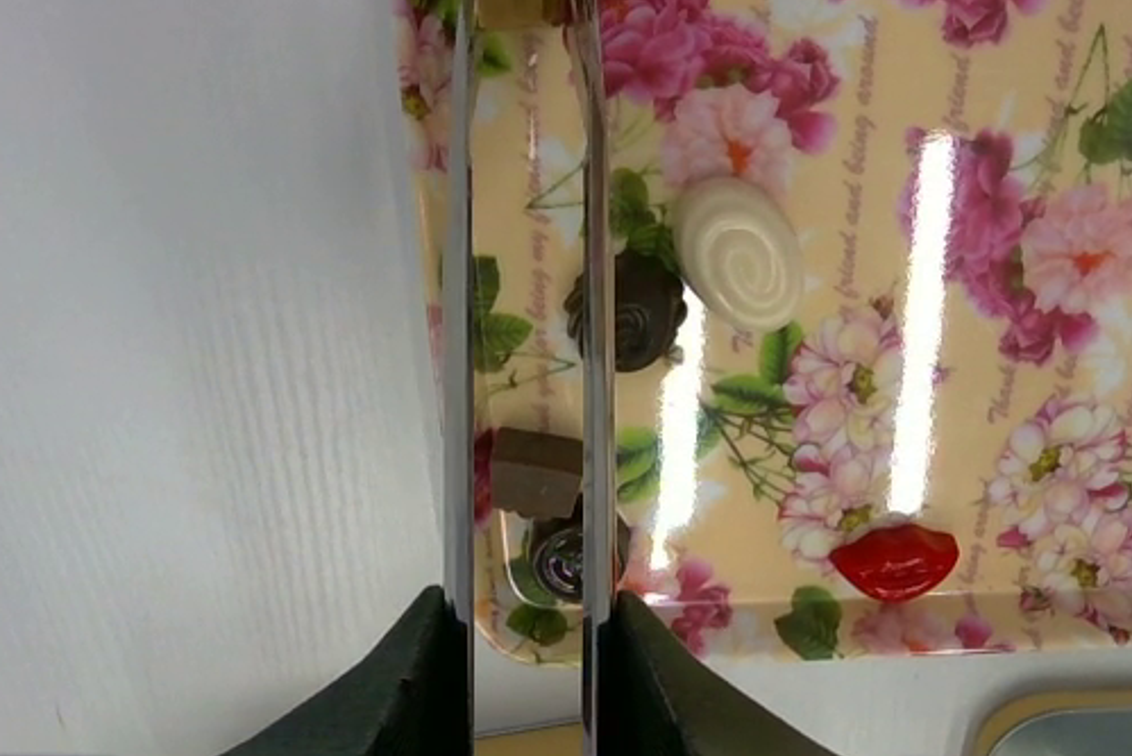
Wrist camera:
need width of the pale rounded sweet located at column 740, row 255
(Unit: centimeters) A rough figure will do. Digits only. 3
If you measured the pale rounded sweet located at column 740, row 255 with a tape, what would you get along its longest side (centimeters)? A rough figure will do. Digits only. 4
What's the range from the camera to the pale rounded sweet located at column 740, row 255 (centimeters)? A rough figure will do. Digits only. 20
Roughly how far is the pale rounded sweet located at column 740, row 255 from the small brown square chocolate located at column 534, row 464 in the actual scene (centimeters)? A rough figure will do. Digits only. 7
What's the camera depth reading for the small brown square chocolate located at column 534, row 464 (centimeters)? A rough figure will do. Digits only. 22
